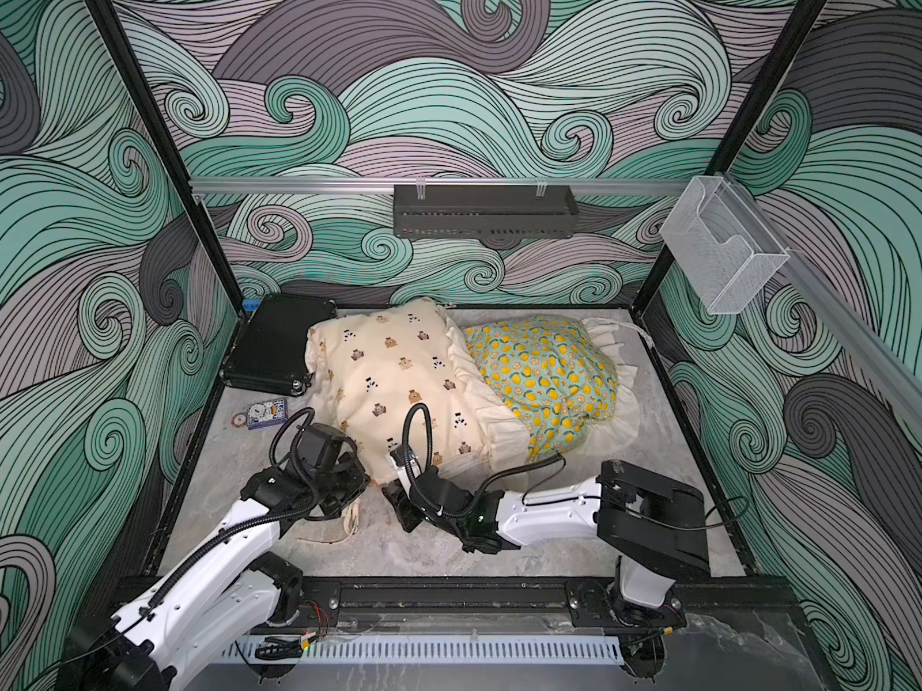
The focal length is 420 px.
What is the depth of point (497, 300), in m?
1.261
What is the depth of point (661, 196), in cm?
101.8
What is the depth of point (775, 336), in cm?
80.7
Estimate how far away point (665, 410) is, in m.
1.019
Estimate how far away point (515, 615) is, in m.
0.738
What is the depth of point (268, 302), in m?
1.175
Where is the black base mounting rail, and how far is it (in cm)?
(370, 603), 76.2 cm
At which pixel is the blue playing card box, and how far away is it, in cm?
(268, 412), 98.9 cm
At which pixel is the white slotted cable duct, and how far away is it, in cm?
(530, 651), 70.9 cm
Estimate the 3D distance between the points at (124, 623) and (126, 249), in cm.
65.8
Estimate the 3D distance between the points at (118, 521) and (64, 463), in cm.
17.9
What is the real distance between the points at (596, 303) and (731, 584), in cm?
75.6
